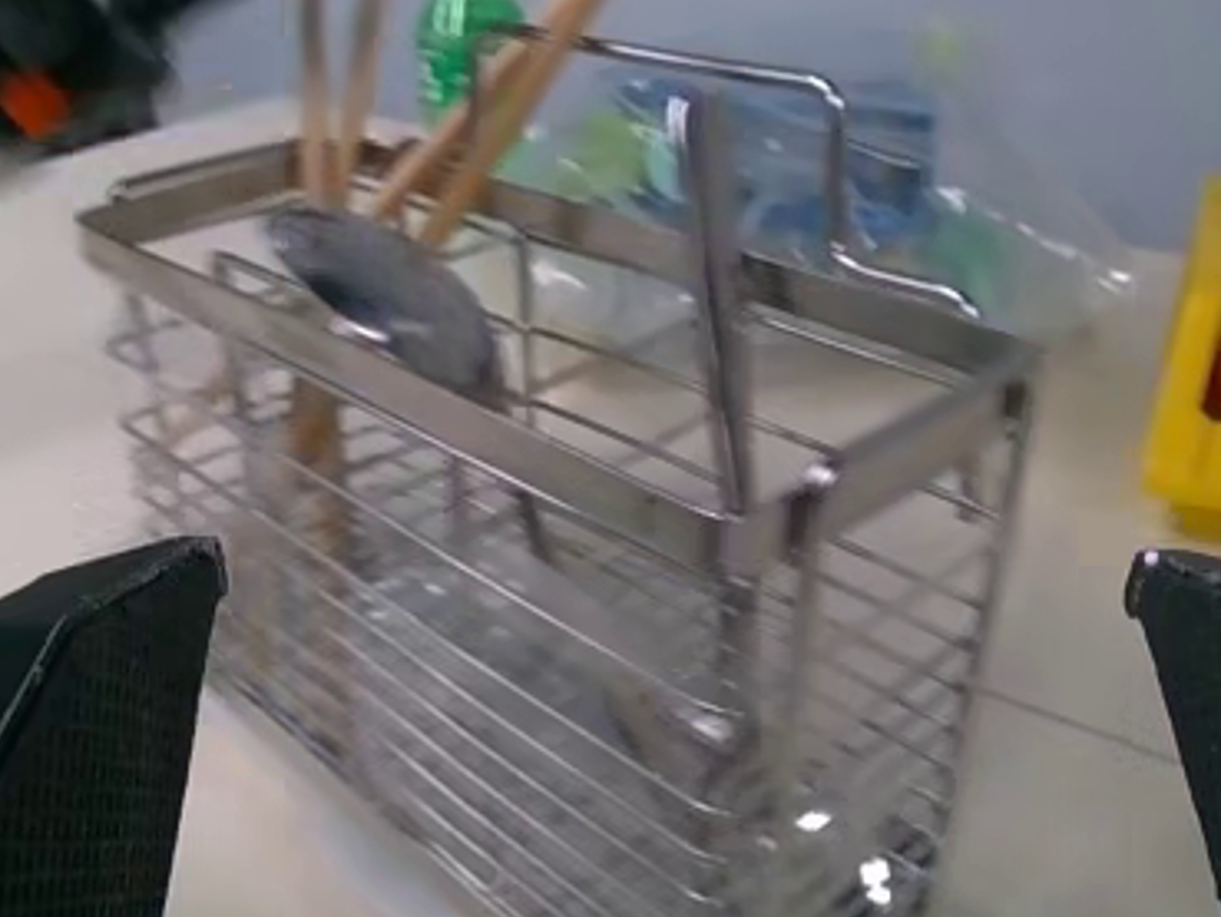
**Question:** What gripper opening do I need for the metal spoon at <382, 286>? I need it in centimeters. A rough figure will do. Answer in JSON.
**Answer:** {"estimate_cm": 2}

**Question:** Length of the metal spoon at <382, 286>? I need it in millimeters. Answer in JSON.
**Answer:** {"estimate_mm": 46}

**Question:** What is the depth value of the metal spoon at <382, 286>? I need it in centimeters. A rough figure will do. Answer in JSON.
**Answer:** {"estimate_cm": 22}

